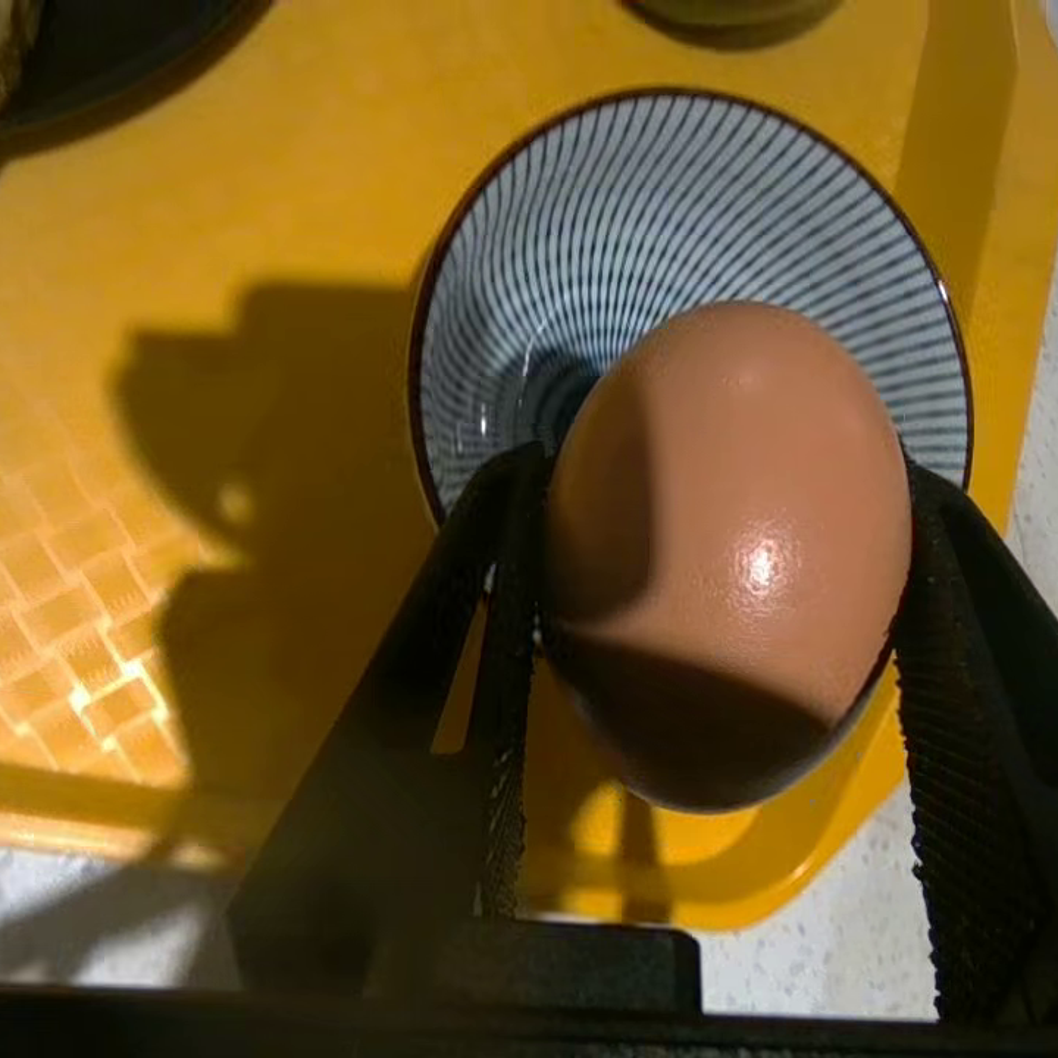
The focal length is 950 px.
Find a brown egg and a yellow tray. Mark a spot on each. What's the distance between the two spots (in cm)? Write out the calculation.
Brown egg: at (729, 487), depth: about 10.1 cm
Yellow tray: at (56, 526), depth: about 18.1 cm
Difference across the image: about 12.0 cm
Depth difference = 18.1 - 10.1 = 8.0 cm
Straight-line distance = sqrt(difference across the image^2 + depth difference^2) = sqrt(12.0^2 + 8.0^2) = 14.4 cm
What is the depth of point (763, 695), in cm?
10.4
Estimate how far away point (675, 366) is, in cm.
10.6
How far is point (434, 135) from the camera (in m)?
0.213
